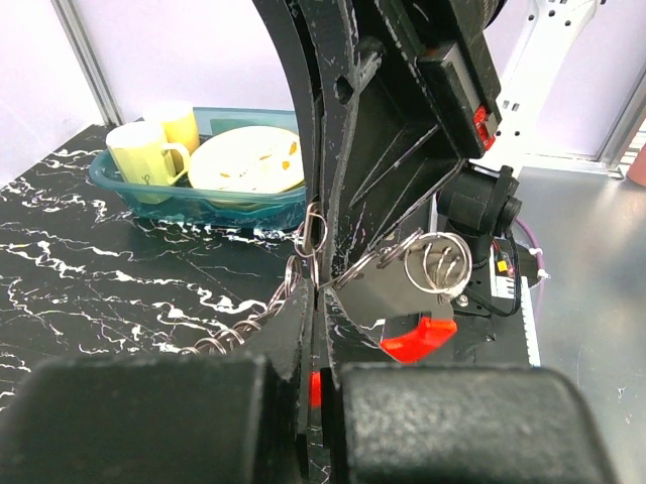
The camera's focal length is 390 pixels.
Of point column 70, row 45 and point column 362, row 314, the camera is closer to point column 362, row 314.
Relative to the camera, point column 235, row 134 sits at a depth of 68.5 cm.
Seen from the camera, point column 230, row 464 lies at a depth of 2.8 cm.
Along the camera's viewing axis, point column 589, row 101 is 64.6 cm out.
